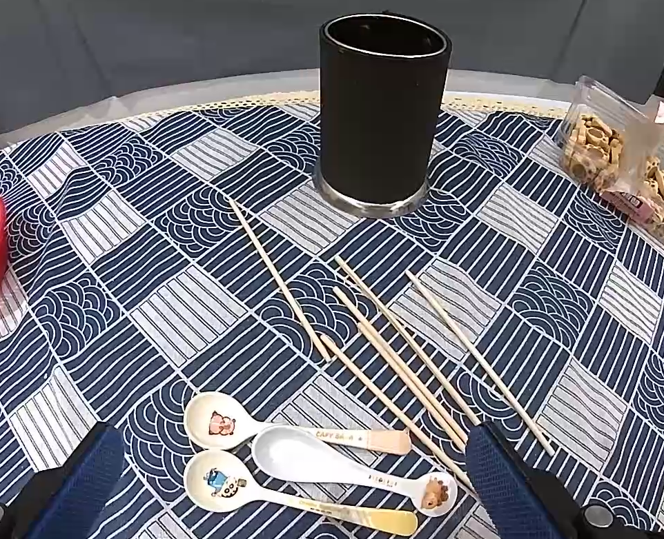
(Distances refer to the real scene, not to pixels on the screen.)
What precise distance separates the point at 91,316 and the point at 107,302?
0.019 meters

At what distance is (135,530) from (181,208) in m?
0.297

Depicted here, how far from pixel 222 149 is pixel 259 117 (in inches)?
2.91

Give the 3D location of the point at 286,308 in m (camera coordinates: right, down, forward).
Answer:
(-0.036, 0.031, 0.338)

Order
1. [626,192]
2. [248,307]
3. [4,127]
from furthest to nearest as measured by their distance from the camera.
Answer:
[4,127], [626,192], [248,307]

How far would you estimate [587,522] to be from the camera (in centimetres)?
6.2

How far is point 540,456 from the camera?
26.9 centimetres

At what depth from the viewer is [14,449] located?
24.7cm

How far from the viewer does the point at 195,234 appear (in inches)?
15.06

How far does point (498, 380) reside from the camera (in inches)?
11.91

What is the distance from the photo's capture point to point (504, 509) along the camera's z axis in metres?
0.086

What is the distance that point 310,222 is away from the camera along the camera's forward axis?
0.393 metres

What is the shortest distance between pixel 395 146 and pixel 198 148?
0.787 ft

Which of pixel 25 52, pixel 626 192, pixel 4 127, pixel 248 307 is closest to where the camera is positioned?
pixel 248 307

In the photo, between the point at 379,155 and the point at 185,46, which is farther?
the point at 185,46

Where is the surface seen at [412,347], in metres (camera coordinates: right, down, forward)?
(0.062, 0.058, 0.318)

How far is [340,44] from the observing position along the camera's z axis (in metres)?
0.285

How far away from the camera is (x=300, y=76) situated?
563 millimetres

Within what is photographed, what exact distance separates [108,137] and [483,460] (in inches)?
21.66

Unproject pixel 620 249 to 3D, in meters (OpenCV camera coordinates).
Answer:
(0.322, -0.029, 0.396)

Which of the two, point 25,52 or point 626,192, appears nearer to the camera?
point 626,192

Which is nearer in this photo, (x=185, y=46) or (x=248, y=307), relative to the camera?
(x=248, y=307)

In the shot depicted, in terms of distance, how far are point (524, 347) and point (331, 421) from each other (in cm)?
17.1
